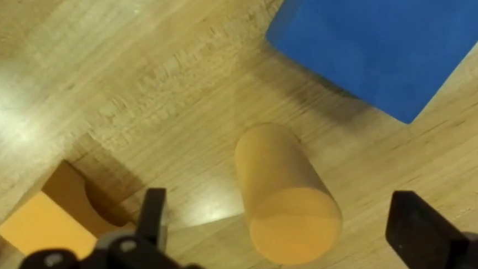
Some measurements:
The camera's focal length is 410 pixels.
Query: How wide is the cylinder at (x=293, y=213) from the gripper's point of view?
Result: Measured across, the cylinder at (x=293, y=213) comes to 0.036 m.
